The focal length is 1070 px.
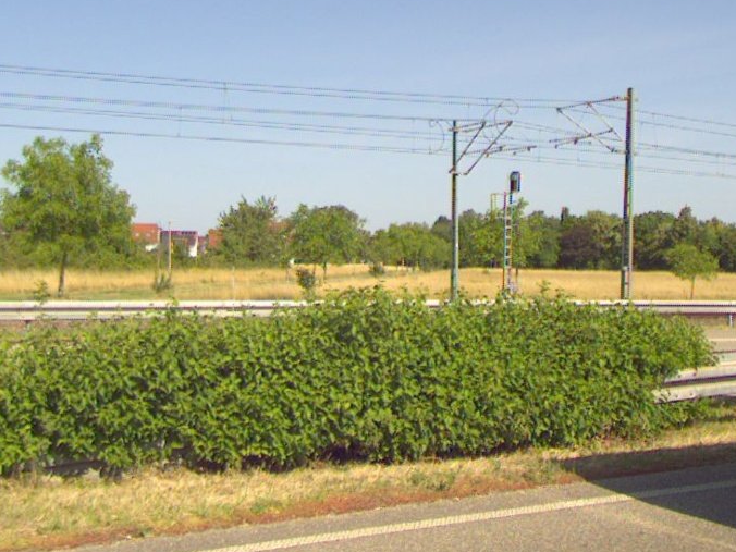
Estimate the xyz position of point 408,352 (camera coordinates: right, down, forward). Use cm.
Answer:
(32, 61, 898)

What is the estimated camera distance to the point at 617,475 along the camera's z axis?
24.3 feet

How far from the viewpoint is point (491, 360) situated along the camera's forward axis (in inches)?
360

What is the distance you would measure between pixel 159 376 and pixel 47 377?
2.67 ft

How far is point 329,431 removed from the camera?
28.0 ft

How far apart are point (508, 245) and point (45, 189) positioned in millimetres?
23218

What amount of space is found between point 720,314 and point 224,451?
4.11m

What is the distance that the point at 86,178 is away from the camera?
42.6 meters

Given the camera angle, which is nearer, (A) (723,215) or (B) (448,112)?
(A) (723,215)

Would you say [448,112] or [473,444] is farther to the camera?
[448,112]

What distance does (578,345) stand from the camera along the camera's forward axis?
999 centimetres

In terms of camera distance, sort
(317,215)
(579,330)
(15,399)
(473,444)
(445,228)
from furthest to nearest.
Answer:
(317,215) → (445,228) → (579,330) → (473,444) → (15,399)

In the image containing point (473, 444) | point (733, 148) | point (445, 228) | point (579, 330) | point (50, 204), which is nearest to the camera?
point (733, 148)

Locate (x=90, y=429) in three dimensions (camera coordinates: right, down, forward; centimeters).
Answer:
(-202, 107, 764)

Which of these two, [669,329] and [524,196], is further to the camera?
[524,196]

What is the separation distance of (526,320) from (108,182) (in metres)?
36.7

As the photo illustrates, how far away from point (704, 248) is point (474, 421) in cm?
402

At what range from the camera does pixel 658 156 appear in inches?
211

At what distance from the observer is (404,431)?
8637 mm

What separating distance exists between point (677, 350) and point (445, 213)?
3985cm

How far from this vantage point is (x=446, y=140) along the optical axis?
44826 mm

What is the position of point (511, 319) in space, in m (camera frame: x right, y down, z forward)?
(1.28, 0.38, 9.90)

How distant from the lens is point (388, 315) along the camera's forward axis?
8.97 meters
